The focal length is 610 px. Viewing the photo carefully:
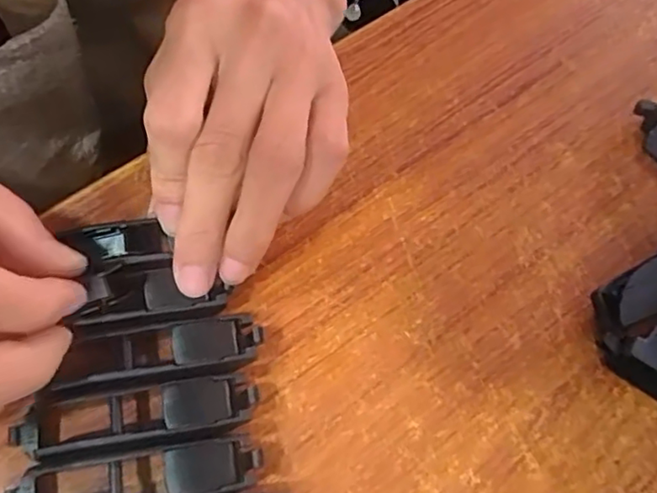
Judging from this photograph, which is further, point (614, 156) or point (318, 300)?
point (614, 156)

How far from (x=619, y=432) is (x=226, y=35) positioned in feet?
0.597

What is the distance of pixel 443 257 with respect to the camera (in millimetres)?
229

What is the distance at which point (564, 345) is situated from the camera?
0.222 m

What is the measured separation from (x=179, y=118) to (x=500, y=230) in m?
0.126

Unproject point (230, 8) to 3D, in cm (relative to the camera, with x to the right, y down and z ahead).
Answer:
(-3.1, -7.4, 18.4)

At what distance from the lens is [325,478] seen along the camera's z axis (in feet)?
0.664

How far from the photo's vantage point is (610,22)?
10.64 inches

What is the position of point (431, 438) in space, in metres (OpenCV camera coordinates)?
(0.034, 0.062, 0.209)

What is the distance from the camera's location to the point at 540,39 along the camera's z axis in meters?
0.267

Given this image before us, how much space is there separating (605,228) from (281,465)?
0.479ft

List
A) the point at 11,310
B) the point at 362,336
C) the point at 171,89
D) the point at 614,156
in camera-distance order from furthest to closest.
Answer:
the point at 614,156 > the point at 362,336 > the point at 171,89 > the point at 11,310

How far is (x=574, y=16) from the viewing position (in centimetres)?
27.1

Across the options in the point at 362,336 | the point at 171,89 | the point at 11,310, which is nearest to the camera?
the point at 11,310

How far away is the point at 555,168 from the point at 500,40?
0.064m

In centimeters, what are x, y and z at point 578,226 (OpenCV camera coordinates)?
(9.4, -0.8, 23.7)

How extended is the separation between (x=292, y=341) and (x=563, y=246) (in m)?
0.107

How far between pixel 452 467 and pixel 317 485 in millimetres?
44

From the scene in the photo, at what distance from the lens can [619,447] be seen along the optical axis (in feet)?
0.696

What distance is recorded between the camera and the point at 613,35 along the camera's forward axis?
10.53 inches

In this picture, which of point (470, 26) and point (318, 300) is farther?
point (470, 26)

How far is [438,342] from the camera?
0.219 metres

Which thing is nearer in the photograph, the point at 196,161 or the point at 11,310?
the point at 11,310
